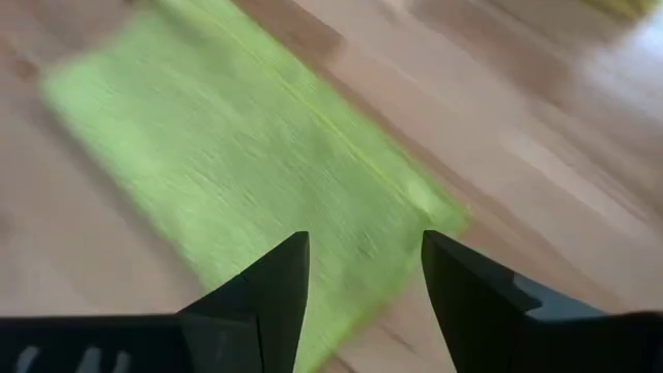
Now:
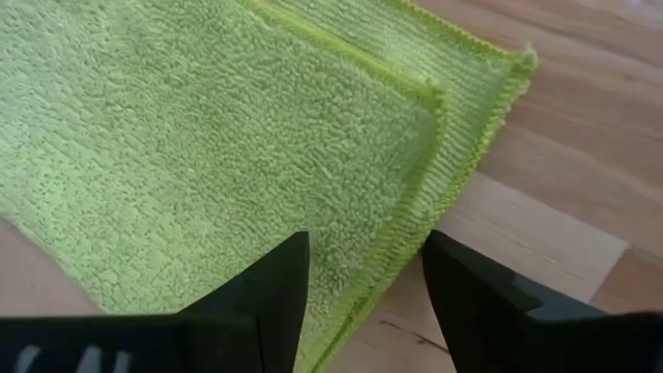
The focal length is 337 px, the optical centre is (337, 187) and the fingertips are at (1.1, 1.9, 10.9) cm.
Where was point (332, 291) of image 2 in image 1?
[354, 298]
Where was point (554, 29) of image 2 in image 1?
[477, 201]
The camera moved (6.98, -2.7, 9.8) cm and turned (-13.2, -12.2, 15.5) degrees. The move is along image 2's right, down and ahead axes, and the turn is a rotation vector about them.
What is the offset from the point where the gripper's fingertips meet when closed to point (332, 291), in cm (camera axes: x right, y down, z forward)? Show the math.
Same point in image 1: (354, 298)
Lens distortion: small
Corrected for the turn = (354, 298) rotated by (13.2, 12.2, -15.5) degrees = (444, 202)
Shift in x = 444 - 332 = 112 px
Pixels from centre = 444 - 337 = 107 px
Depth = (focal length · move right - pixels from centre · move ahead) / shift = (337 · 6.98 - 107 · 9.8) / 112 = (2352.26 - 1048.6) / 112 = 1303.66 / 112 = 11.6 cm
Right of the camera = (x - centre x) · depth / focal length = (332 - 337) · 11.6 / 337 = -0.2 cm
Down from the camera = (y - centre y) · depth / focal length = (291 - 187) · 11.6 / 337 = 3.6 cm
Offset = (right, down, depth) - fingertips = (-0.2, 3.6, 11.6) - (1.1, 1.9, 10.9) = (-1.3, 1.7, 0.7) cm
Between the fingers? no
